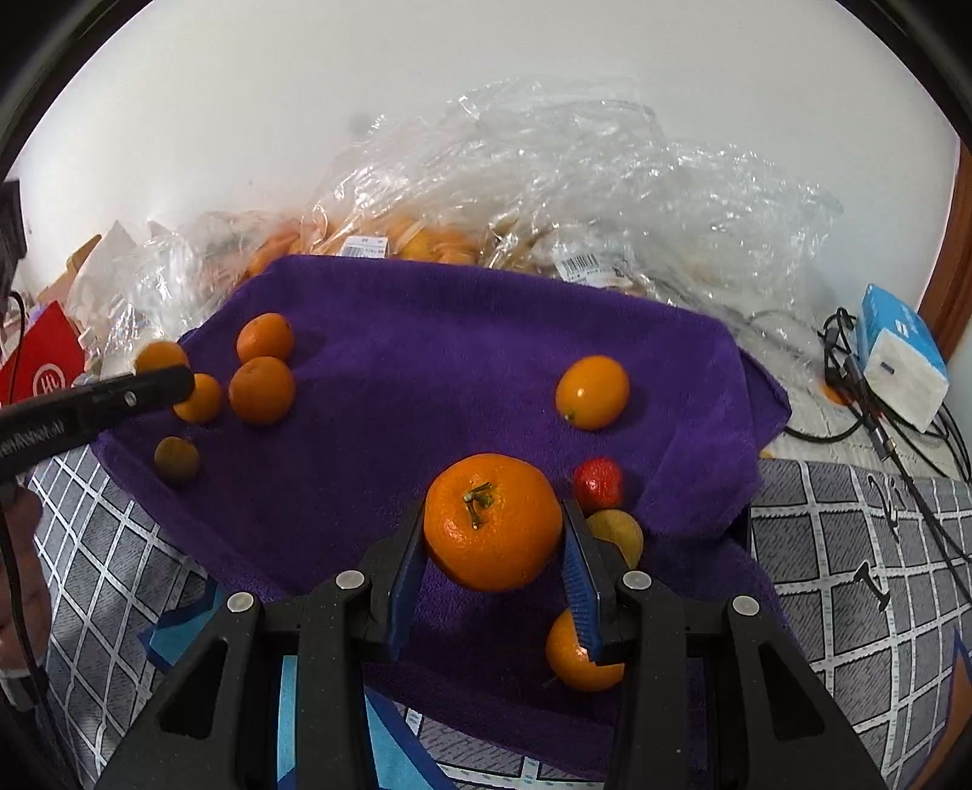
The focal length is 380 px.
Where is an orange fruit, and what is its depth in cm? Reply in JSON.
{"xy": [494, 522], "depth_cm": 9.3}
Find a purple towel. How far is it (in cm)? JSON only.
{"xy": [420, 366], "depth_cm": 20.7}
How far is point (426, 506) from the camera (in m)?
0.104
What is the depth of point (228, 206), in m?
0.365
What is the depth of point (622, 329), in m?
0.195
